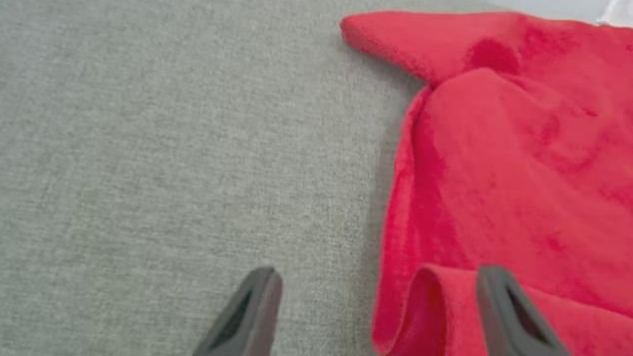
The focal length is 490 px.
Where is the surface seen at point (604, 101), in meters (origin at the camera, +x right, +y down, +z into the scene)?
(0.141, -0.038, 0.231)

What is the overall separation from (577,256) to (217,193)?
5.03 inches

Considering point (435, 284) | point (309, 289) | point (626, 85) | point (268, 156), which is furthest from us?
point (626, 85)

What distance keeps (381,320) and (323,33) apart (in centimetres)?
14.6

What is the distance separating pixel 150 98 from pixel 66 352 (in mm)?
95

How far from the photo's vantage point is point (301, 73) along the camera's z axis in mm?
216

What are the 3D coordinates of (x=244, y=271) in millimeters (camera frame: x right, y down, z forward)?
(-22, 29, 152)

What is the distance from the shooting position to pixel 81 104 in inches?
7.14

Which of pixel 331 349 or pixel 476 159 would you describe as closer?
pixel 331 349

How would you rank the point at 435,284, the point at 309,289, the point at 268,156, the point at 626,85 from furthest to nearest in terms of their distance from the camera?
the point at 626,85 → the point at 268,156 → the point at 309,289 → the point at 435,284

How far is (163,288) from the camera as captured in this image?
14.5cm

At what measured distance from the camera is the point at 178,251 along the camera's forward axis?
0.502 feet

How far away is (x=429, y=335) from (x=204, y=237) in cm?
7.5

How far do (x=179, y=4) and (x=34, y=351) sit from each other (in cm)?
15.8

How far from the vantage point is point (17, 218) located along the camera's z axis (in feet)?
0.494

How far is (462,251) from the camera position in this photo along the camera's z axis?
15.7cm

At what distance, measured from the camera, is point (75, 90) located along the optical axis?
18.5 cm

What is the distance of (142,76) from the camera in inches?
7.69

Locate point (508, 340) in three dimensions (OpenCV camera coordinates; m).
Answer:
(0.031, 0.027, 0.076)

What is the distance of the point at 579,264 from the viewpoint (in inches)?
6.52

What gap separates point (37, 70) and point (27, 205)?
0.196 ft

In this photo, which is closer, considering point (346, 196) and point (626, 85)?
point (346, 196)
